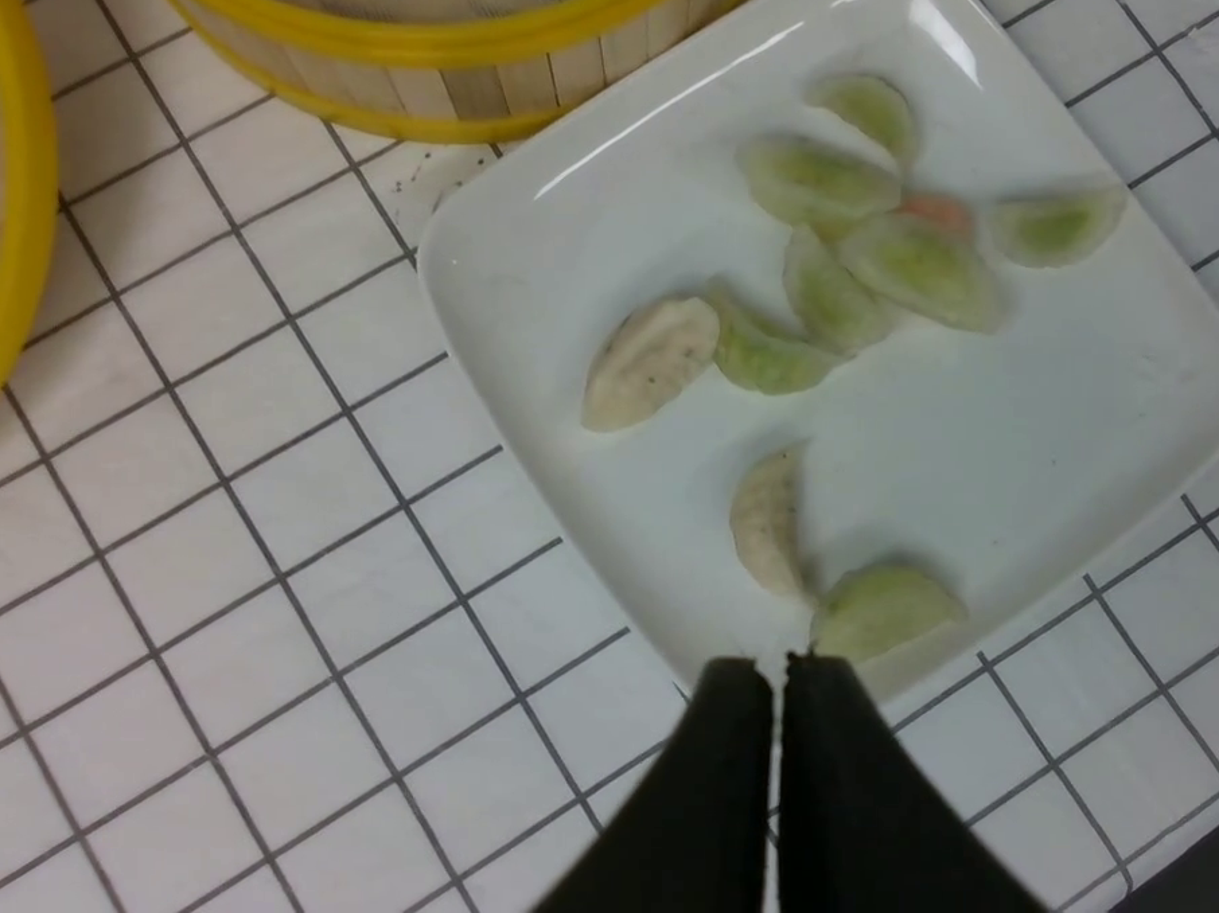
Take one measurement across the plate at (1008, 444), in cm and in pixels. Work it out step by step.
Real span ~ 23.2 cm
Edges: (648, 66), (1019, 611)
Span in the image = sqrt((1019 - 648)**2 + (611 - 66)**2) = 659 px
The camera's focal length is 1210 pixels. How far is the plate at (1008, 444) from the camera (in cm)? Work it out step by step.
Distance from the camera = focal length * real span / span in the image = 1210 * 23.2 / 659 = 42.6 cm
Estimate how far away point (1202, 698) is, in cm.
42.7
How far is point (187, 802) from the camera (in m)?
0.402
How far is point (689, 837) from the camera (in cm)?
8.2
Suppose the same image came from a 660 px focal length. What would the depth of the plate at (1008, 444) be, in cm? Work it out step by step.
Distance from the camera = focal length * real span / span in the image = 660 * 23.2 / 659 = 23.2 cm
